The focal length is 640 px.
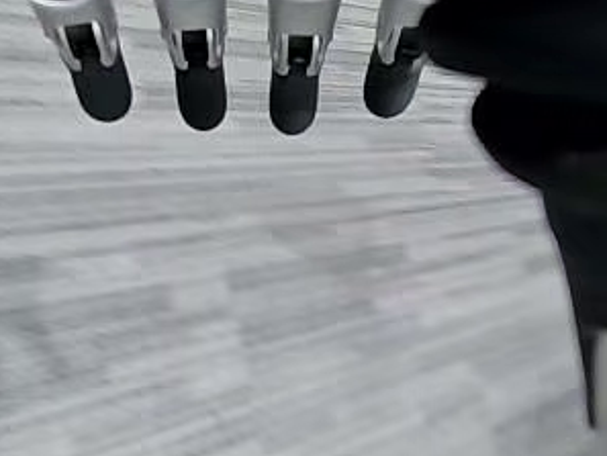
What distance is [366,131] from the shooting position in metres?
1.06

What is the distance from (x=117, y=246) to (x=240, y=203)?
0.615 ft

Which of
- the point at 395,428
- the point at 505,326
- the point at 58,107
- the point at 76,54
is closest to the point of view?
the point at 76,54

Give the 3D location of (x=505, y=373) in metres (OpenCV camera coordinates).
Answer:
(0.370, 0.269, 1.186)

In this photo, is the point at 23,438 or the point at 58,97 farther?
the point at 58,97

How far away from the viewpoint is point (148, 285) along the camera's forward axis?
75.4 cm

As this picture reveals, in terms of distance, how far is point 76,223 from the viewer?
2.346ft

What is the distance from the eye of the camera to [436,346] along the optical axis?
1.07m

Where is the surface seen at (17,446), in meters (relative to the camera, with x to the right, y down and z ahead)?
(-0.285, 0.219, 0.627)

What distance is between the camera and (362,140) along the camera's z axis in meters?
1.05

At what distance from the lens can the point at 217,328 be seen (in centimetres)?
80.4

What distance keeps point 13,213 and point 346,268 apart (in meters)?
0.48

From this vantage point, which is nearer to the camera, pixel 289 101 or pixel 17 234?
pixel 289 101

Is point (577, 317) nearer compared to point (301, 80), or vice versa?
point (577, 317)

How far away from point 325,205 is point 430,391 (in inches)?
13.89

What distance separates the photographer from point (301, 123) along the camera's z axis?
19.7cm

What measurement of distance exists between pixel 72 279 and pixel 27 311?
0.06 metres

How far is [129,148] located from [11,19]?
18.4cm

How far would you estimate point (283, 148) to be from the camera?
93.5cm

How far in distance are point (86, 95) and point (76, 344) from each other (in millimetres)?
573

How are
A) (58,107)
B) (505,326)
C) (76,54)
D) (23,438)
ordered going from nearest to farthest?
1. (76,54)
2. (23,438)
3. (58,107)
4. (505,326)

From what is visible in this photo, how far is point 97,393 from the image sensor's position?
27.08 inches

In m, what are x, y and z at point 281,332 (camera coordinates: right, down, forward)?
(-0.032, 0.144, 0.867)
